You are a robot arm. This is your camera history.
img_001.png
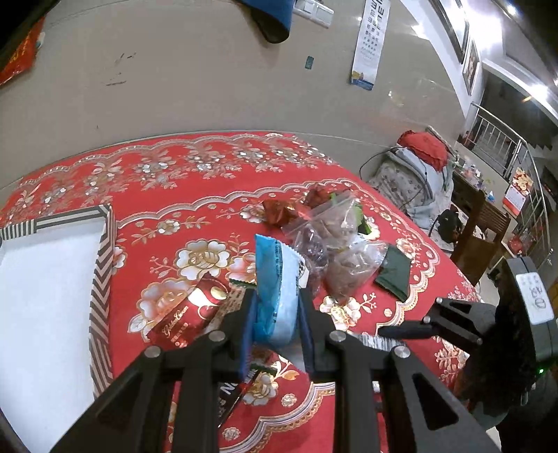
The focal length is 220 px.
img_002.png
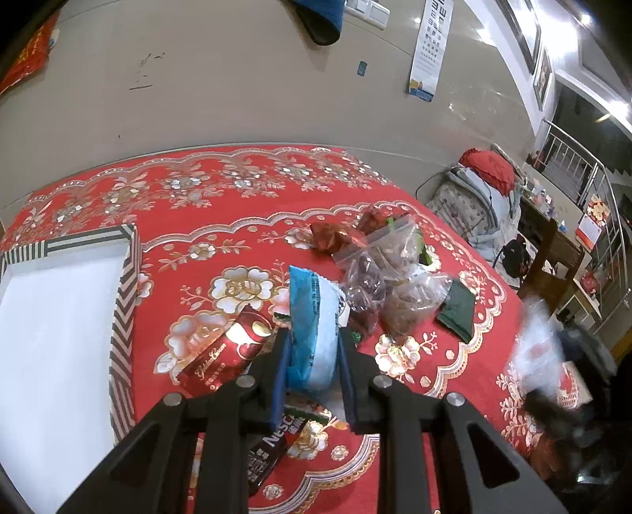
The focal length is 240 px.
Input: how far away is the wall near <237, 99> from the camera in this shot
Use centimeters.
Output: 42.4 cm.
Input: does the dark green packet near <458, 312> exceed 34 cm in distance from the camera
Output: No.
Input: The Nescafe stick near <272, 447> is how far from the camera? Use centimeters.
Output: 11.5 cm.
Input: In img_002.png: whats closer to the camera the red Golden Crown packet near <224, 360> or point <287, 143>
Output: The red Golden Crown packet near <224, 360>.
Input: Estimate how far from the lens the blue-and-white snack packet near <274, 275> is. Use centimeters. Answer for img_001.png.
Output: 11.4 cm.
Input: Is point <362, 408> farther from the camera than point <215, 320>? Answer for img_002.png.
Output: No.
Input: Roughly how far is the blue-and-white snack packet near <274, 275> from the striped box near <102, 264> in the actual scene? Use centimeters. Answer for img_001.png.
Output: 15.3 cm.
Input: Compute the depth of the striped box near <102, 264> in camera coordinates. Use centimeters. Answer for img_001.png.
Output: 14.1 cm.
